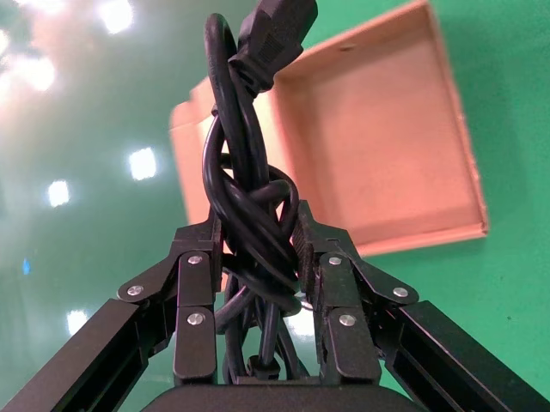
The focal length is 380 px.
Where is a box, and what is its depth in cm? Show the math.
Pixel: (380, 136)
Edges: (339, 35), (395, 250)
Size in the image = √((395 − 339)² + (250 − 35)²) = 222 px
Real size ≈ 23.3 cm
Distance = focal length × real size ÷ size in the image = 380 × 23.3 ÷ 222 = 39.9 cm
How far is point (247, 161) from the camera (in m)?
0.143
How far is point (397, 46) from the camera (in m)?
0.383
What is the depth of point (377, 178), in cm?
41.1
